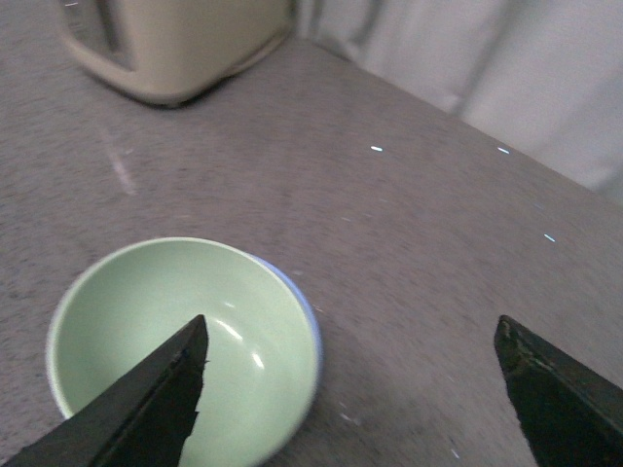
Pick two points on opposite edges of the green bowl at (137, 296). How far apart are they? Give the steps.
Physical size ≈ 14.5 cm
Edges: (64, 296), (311, 401)
Size in the image = sqrt((311 - 64)^2 + (401 - 296)^2) = 268 px
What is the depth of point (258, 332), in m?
0.27
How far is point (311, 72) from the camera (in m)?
0.51
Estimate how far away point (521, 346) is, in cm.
8.9
